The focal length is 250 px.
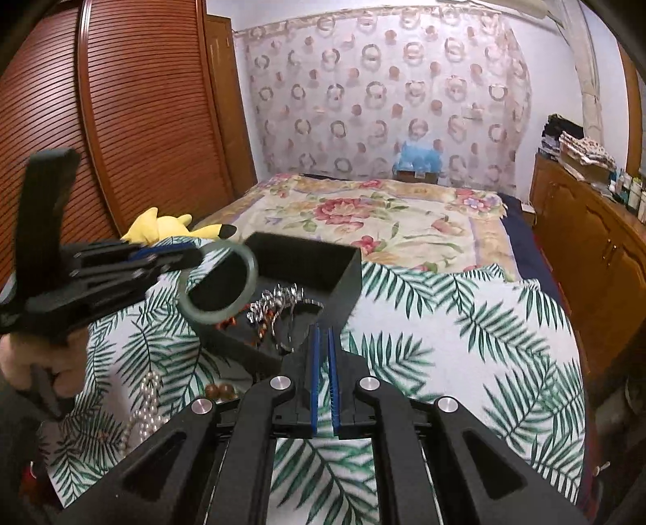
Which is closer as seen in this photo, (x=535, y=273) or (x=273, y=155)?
(x=535, y=273)

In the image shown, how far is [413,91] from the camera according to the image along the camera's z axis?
1.462 metres

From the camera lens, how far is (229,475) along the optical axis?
0.039m

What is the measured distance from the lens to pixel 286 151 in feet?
6.947

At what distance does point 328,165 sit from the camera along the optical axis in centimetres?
207.0

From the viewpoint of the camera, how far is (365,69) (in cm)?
147.4

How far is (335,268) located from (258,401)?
0.185 meters

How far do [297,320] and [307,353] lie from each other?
0.483 ft

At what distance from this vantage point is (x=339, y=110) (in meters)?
1.739

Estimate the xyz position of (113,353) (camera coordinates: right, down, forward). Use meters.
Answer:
(-0.267, 0.113, 0.221)

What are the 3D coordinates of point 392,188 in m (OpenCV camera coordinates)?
(0.363, -0.388, 1.237)

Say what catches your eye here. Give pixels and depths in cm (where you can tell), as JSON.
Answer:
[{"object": "bangle", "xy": [219, 282]}, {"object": "pearl necklace", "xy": [146, 404]}, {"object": "silver comb", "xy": [278, 303], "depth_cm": 24.4}, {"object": "palm-leaf cloth", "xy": [445, 343], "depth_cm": 19.5}]

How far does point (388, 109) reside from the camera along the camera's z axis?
5.319ft

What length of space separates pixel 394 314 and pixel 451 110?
6.235 feet

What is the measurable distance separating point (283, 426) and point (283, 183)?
1.441m

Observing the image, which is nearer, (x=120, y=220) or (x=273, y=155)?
(x=120, y=220)

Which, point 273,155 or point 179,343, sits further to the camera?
point 273,155

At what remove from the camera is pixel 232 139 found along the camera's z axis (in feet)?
4.239
